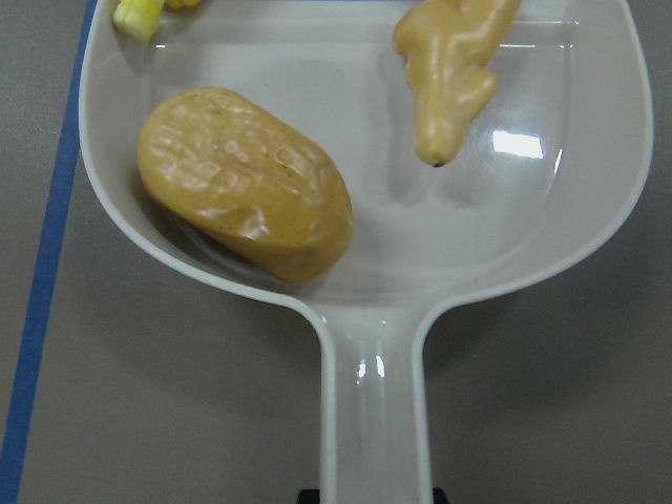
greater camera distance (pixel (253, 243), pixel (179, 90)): Pixel (179, 90).
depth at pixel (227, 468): 20 cm.
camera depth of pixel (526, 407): 21 cm.
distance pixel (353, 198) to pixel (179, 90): 10 cm.
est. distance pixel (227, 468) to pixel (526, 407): 13 cm.
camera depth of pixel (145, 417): 20 cm.
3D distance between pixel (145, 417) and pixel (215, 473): 4 cm.
